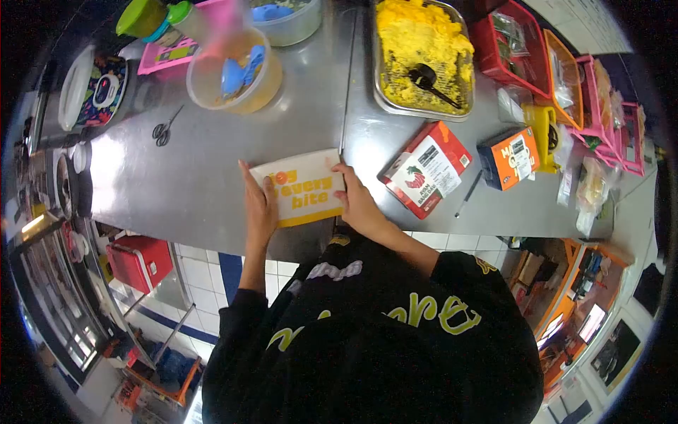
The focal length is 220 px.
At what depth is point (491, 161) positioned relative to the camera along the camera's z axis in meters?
0.406

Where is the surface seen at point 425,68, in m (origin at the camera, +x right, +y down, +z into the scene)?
(0.166, -0.277, 0.335)

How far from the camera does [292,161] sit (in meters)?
0.381

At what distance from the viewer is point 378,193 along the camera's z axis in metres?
0.464

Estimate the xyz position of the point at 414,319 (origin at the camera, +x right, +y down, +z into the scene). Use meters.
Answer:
(0.080, 0.118, 0.205)

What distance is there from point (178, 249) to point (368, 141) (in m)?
1.744

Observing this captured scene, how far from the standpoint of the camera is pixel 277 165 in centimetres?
38.1

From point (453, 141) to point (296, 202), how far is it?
326 mm

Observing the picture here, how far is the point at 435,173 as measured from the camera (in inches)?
15.18

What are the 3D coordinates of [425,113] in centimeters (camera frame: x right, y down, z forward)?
(16.1, -18.3, 35.8)

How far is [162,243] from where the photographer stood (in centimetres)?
116.6

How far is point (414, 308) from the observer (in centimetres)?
21.5

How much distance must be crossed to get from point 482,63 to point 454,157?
293 mm

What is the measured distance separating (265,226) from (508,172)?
0.537 m

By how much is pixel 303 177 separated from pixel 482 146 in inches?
16.39

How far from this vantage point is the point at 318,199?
397 mm

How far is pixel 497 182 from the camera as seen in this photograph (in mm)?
412
